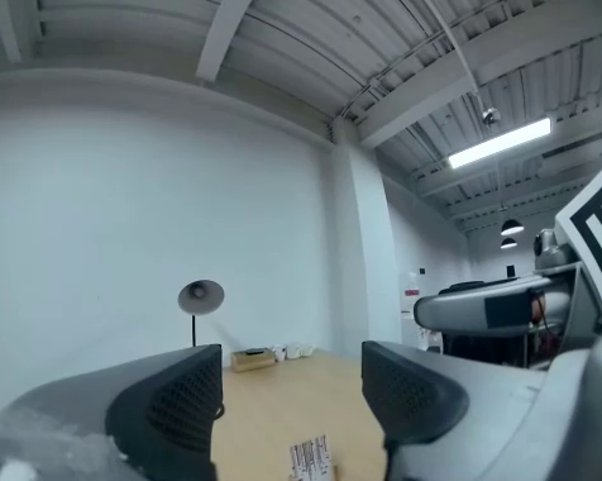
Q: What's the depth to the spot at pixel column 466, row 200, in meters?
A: 3.616 m
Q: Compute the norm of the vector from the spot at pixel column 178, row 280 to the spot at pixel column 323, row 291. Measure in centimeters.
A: 99.7 cm
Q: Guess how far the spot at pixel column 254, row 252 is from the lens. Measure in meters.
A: 1.171 m
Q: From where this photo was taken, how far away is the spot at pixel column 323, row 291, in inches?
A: 56.3 in
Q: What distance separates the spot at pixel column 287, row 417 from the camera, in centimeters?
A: 48.4 cm
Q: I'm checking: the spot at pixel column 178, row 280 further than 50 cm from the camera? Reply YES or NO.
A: YES
